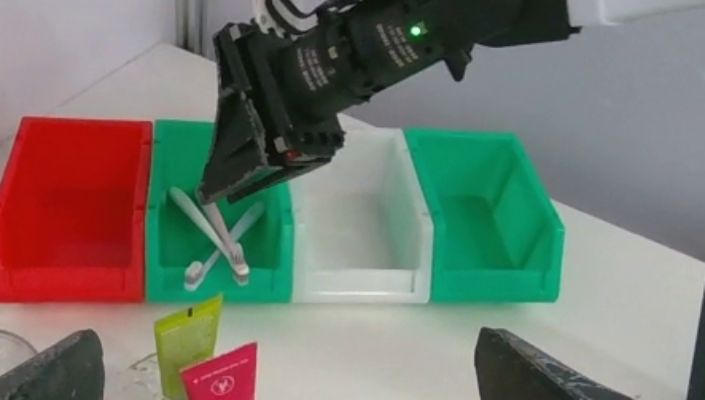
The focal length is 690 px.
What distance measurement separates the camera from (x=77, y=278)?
533 millimetres

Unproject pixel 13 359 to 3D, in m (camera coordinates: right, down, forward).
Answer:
(-0.209, 0.097, 0.398)

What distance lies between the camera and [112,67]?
83.0 cm

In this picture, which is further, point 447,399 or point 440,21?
point 447,399

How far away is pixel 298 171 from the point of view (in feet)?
1.602

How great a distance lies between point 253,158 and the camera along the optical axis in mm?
466

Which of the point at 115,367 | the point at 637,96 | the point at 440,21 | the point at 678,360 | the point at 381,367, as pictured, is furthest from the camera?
the point at 637,96

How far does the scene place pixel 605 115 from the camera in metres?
0.772

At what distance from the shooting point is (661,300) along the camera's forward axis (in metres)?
0.691

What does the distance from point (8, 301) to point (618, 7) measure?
475mm

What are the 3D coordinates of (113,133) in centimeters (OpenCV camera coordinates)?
(-22.6, -6.3, 63.7)

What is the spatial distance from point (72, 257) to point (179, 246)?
0.316ft

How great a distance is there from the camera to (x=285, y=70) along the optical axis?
17.68 inches

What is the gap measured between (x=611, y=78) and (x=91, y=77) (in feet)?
1.908

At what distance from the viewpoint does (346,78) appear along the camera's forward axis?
1.435 feet

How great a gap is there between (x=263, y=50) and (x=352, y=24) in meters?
0.067

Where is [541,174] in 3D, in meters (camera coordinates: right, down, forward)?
(0.224, -0.028, 0.841)

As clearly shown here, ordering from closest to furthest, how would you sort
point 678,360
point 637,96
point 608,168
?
point 678,360
point 637,96
point 608,168

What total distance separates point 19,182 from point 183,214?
152mm

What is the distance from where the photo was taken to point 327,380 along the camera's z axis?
549mm

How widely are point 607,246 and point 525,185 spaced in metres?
0.133

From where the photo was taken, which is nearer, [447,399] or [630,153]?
[447,399]

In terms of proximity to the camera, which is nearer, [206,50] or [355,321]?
[355,321]
